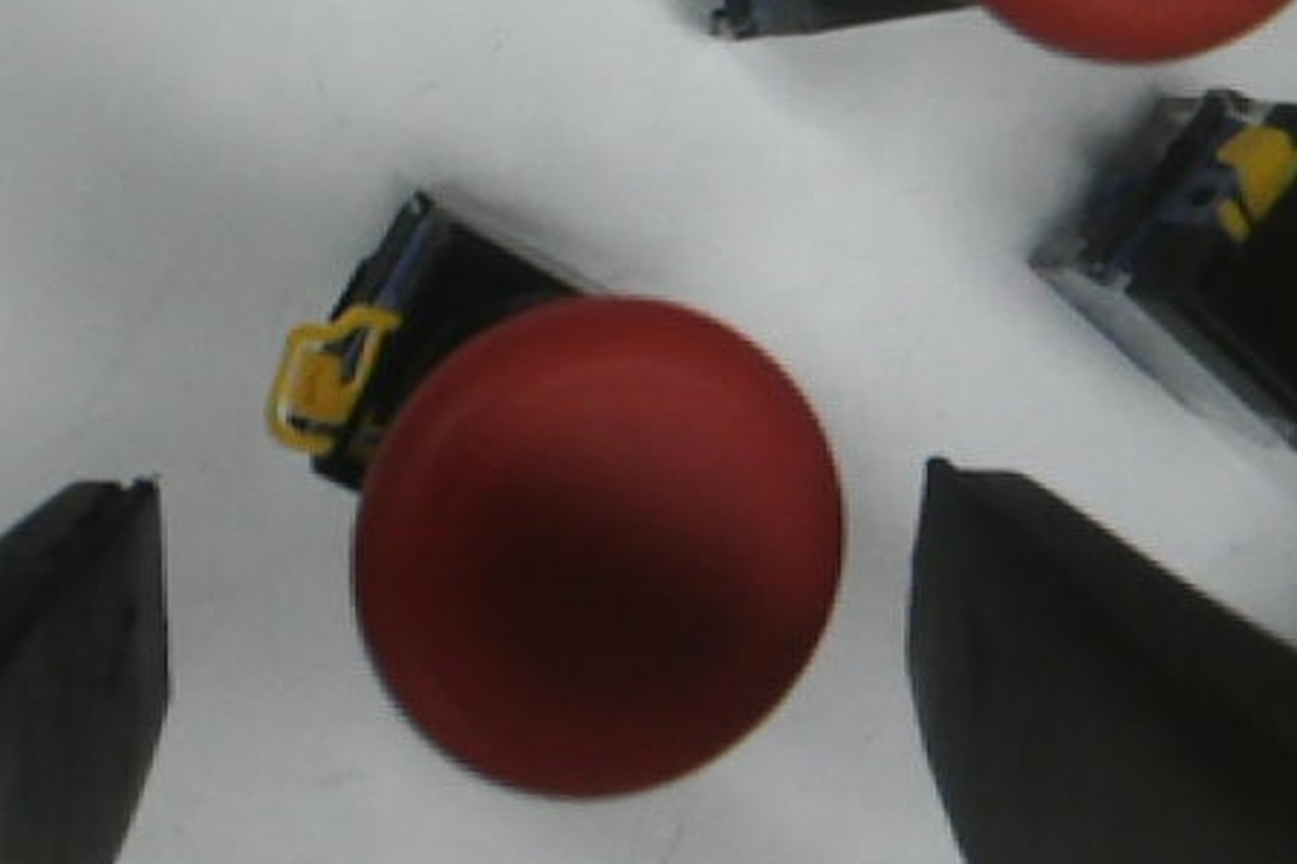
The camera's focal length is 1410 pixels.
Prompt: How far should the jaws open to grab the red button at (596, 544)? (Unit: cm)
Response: Just about 3.7 cm.

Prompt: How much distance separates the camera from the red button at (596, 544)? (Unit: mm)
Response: Estimated at 106 mm.

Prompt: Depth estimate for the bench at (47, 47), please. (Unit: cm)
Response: I'd say 16.9 cm.

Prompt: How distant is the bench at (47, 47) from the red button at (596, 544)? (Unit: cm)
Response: I'd say 10.0 cm.

